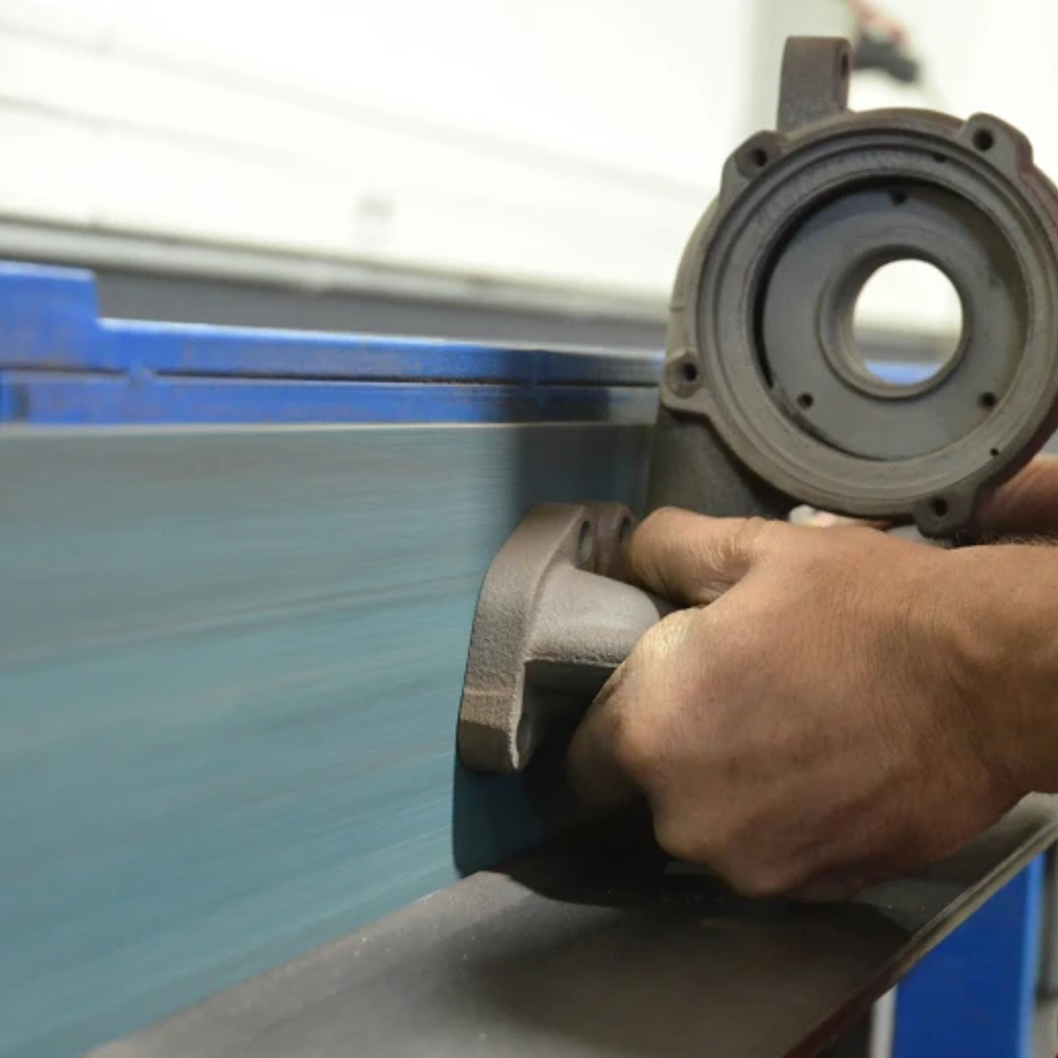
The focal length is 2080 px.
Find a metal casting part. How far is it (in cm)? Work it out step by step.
Location: (818, 275)
Edges: (700, 507), (1026, 141)
Size in the image = sqrt((1026 - 700)^2 + (507 - 141)^2) = 490 px
Real size: about 14.0 cm
Distance from the camera = focal length * real size / size in the image = 2080 * 14.0 / 490 = 59.4 cm
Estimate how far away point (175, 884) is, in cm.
46.1
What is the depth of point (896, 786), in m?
0.510
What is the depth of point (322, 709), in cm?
49.1
